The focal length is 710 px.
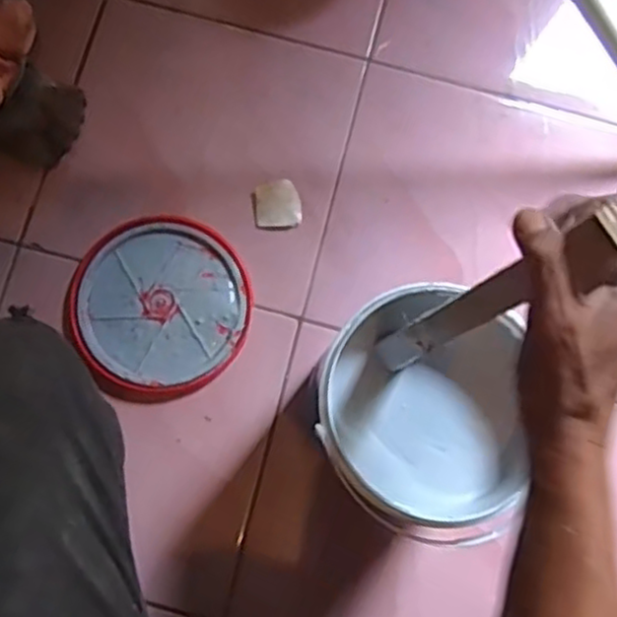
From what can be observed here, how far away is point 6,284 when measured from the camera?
71.8cm

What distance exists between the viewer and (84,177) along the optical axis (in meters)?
0.745

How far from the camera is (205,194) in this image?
0.746m

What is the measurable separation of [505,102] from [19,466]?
630mm

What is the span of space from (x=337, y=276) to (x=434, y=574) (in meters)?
0.307

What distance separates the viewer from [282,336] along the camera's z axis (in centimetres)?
73.0

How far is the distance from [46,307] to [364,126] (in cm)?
38.7

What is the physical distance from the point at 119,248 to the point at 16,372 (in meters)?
0.313

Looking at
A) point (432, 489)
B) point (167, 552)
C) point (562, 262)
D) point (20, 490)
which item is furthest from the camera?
point (167, 552)

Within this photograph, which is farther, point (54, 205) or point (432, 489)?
point (54, 205)

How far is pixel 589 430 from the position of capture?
0.368 meters

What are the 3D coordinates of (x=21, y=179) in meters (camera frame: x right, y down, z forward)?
(-0.301, -0.135, 0.732)

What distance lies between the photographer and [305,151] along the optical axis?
30.06 inches

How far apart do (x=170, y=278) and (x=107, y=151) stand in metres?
0.157

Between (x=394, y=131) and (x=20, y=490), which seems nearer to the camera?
(x=20, y=490)

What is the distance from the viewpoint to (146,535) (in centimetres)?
67.8

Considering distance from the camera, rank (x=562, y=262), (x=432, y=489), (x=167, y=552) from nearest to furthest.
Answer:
(x=562, y=262), (x=432, y=489), (x=167, y=552)

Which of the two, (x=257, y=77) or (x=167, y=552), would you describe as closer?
(x=167, y=552)

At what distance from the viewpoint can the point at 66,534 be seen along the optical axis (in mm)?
425

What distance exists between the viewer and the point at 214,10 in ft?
2.573

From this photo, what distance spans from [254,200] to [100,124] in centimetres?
18.6

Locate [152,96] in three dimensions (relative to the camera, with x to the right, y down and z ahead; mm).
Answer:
(-169, -230, 758)

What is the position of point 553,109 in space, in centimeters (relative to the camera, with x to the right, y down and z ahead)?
(27.3, -22.2, 79.9)
